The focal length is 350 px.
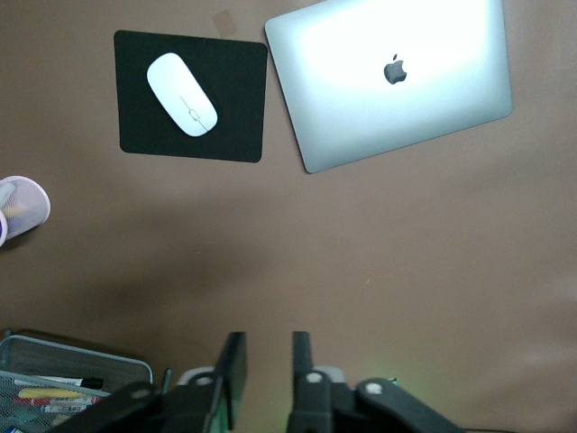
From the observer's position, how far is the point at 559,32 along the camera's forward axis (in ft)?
1.516

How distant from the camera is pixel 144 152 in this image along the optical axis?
0.508 metres

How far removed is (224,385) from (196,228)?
0.444m

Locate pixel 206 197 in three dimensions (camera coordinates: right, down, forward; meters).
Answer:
(-0.129, -0.035, 0.530)

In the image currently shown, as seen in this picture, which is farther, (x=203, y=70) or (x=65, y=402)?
(x=65, y=402)

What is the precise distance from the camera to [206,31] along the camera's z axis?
46.0cm

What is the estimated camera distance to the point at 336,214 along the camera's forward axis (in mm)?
539

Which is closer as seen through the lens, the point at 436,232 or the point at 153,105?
the point at 153,105

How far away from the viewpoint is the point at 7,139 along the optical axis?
1.647 ft

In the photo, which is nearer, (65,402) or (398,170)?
(398,170)

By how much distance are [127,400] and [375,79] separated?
47.3 cm

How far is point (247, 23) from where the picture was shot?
1.501ft

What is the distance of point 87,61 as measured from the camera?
0.471 meters

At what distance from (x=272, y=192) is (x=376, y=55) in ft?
0.777

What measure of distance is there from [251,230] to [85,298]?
1.010 feet

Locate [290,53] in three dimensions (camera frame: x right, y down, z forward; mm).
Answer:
(-1, -222, 464)

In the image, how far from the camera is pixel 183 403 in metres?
0.104
